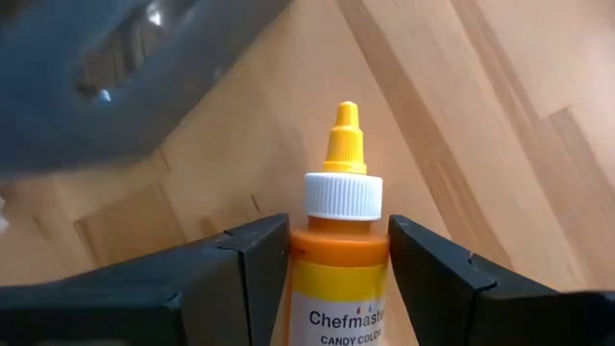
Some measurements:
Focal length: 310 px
**Question:** A scanner reads this picture one horizontal line at a time, beginning with the bottom line. Which of the yellow-orange food coloring bottle at (338, 239) or the pointed yellow cap at (345, 135) does it reach first?
**Answer:** the yellow-orange food coloring bottle

**Question:** Which of the pointed yellow cap at (345, 135) or the yellow-orange food coloring bottle at (338, 239) would a wiper moving upward from the image's bottom border reach sooner?
**Answer:** the yellow-orange food coloring bottle

